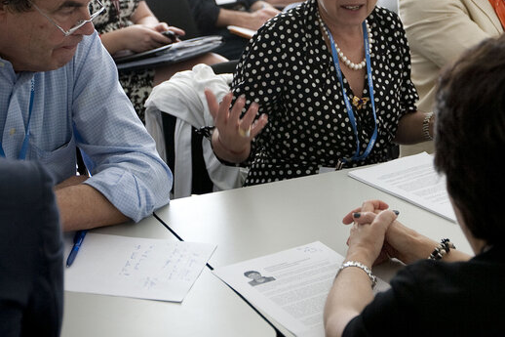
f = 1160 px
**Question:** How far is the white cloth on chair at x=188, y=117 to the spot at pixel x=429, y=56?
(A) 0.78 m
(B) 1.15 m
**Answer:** A

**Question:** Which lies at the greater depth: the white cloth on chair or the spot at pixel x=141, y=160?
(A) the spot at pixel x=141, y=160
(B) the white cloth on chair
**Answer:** B

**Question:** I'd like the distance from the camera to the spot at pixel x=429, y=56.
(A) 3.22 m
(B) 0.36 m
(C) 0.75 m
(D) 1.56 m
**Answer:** A

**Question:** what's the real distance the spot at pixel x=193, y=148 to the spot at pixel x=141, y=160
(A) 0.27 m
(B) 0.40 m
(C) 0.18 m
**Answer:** B

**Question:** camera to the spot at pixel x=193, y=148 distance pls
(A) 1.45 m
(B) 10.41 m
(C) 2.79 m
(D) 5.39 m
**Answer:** C

